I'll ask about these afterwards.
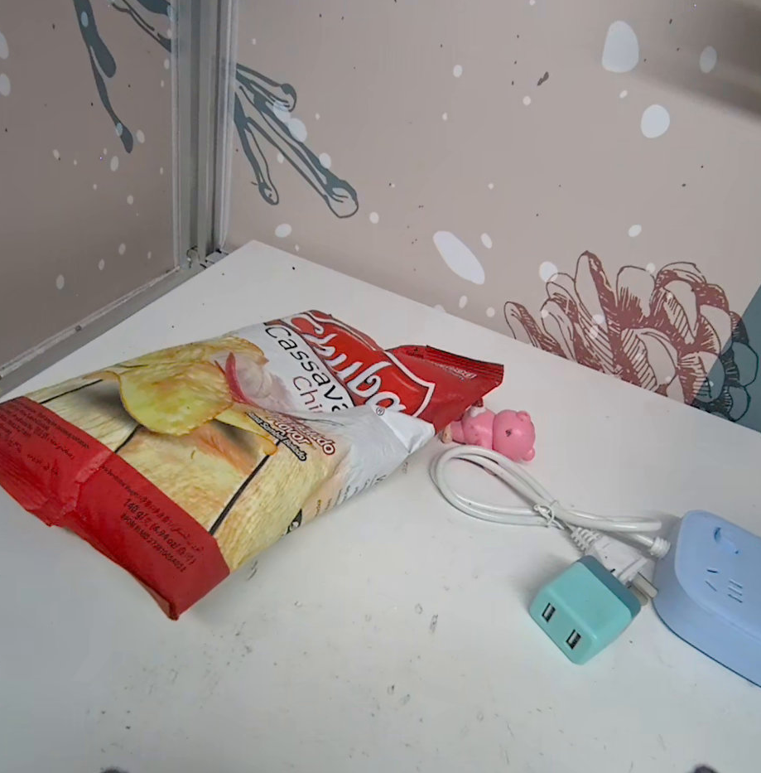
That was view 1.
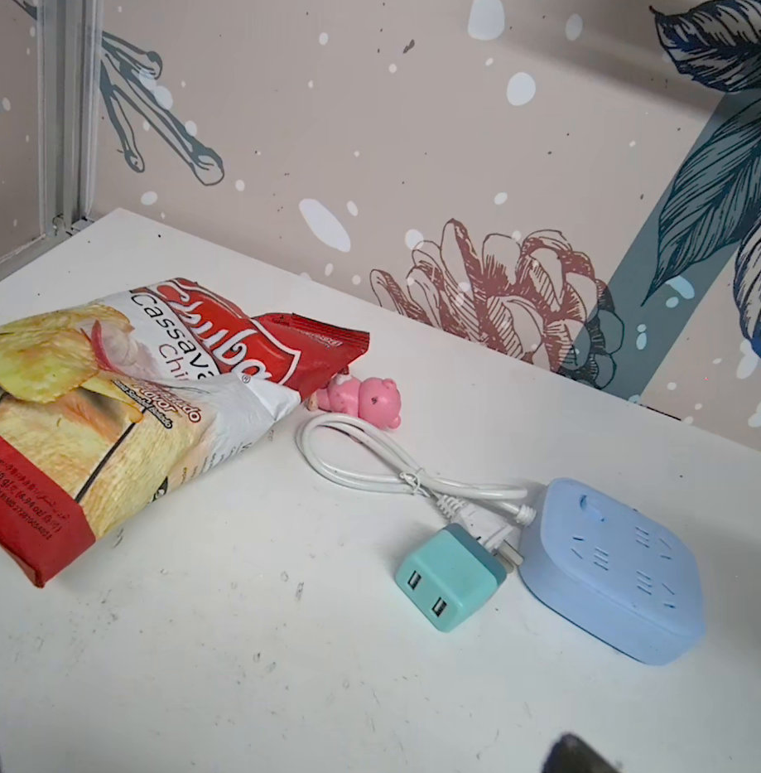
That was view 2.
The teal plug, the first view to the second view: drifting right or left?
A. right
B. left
B
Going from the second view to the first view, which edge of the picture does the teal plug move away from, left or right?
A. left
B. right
A
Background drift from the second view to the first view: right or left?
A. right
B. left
A
